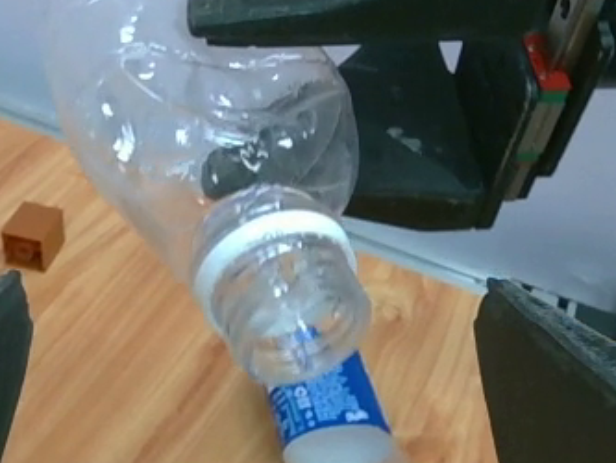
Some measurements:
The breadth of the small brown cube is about 4 centimeters.
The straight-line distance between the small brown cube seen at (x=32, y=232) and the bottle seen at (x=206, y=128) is 43 centimeters.
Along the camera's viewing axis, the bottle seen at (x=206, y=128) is 16 centimeters out.
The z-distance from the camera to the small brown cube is 57 centimeters.
